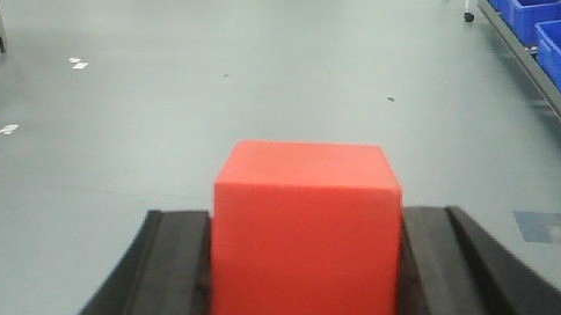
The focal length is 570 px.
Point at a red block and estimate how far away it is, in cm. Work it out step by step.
Pixel: (306, 221)
Edge pixels: (212, 246), (398, 253)
Span in pixels = sqrt((398 - 212)^2 + (253 - 246)^2) = 186 px
Real span ≈ 3.4 cm
Depth = focal length * real span / span in pixels = 570 * 3.4 / 186 = 10.4 cm
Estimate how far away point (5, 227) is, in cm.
161.3
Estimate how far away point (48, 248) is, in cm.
153.4
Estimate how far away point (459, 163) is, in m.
1.89
